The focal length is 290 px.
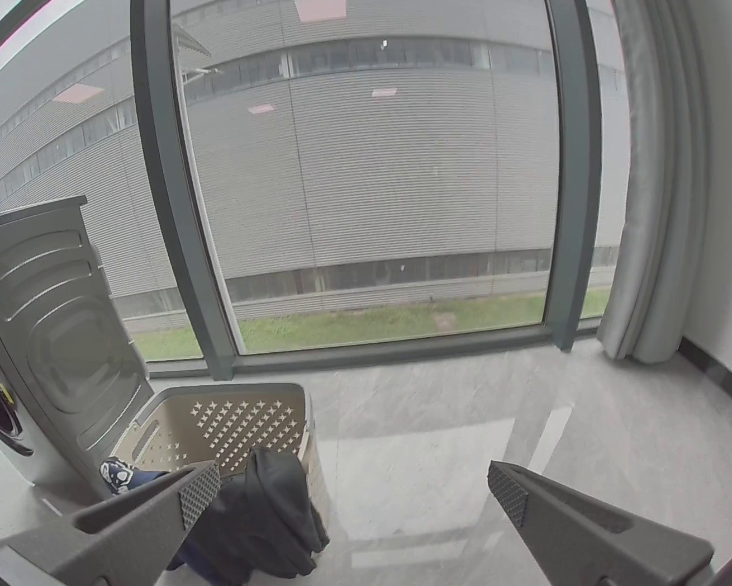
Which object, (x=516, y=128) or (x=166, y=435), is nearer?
(x=166, y=435)

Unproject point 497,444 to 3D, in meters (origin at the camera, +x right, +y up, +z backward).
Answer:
(0.394, -0.438, -0.752)

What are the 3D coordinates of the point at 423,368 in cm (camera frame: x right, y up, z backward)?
(23.3, -30.0, -113.8)

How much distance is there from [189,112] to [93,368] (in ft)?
2.984

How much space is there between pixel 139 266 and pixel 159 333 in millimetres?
326

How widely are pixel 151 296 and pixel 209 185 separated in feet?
1.778

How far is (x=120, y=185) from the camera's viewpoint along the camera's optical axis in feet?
2.892

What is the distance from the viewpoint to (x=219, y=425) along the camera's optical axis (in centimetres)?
60.0

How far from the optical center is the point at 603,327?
105.3cm

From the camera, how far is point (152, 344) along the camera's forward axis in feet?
3.779

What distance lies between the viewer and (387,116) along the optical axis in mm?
923

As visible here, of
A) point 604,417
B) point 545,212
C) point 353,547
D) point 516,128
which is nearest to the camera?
point 353,547

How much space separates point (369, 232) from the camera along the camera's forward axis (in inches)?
42.21

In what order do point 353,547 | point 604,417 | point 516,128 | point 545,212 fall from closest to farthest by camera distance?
point 353,547
point 604,417
point 516,128
point 545,212

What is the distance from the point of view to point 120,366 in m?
0.658

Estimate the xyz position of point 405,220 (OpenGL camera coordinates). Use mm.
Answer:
(146, 270, -1064)

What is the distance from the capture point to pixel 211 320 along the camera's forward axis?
1.034m

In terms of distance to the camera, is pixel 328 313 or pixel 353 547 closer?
pixel 353 547

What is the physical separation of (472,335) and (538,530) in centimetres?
124.7

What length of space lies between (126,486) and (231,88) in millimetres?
1159

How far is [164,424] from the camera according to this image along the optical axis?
0.528 m

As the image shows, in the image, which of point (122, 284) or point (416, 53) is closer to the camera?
point (416, 53)

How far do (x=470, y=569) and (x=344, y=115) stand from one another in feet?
4.293
